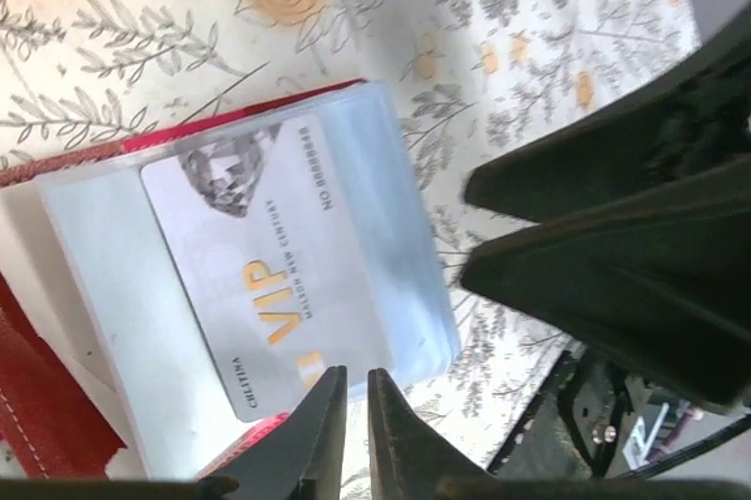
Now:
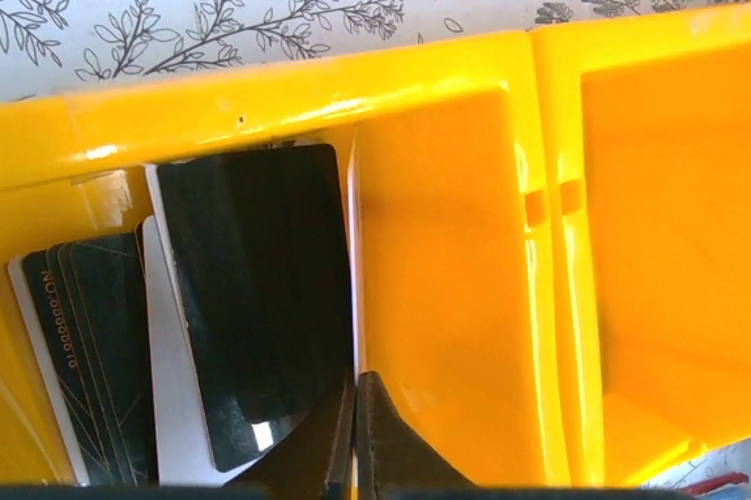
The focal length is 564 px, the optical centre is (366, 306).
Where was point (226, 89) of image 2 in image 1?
out of view
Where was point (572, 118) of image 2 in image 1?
out of view
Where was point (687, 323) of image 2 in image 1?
out of view
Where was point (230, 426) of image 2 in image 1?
out of view
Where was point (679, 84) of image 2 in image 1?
out of view
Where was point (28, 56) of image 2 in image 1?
out of view
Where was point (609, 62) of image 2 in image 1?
out of view
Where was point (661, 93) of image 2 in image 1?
out of view
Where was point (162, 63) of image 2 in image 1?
out of view
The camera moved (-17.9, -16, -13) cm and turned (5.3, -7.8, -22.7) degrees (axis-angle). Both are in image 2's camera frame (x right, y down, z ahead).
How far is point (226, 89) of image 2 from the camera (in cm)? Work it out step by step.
In image 1: out of view, so can't triangulate
Estimated depth ≈ 8.0 cm
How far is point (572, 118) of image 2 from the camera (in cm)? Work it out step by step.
In image 1: out of view, so can't triangulate
Estimated depth ≈ 11.5 cm
